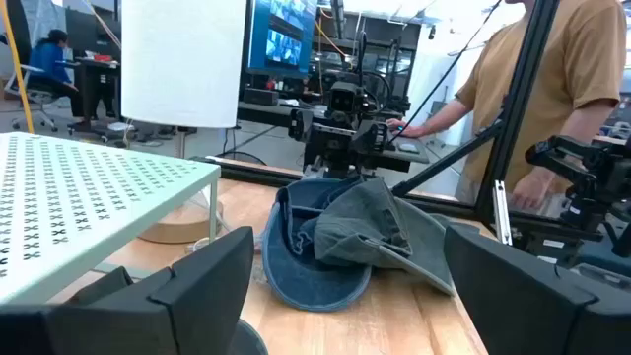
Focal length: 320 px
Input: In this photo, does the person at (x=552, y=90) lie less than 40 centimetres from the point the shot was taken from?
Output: No.
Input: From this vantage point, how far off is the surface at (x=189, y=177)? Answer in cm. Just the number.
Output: 29.5
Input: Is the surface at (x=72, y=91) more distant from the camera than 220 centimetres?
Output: Yes.
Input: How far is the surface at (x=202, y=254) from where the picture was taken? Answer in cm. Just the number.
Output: 8.2
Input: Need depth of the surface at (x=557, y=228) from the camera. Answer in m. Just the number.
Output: 0.772
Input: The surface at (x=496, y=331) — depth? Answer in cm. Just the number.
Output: 8.1
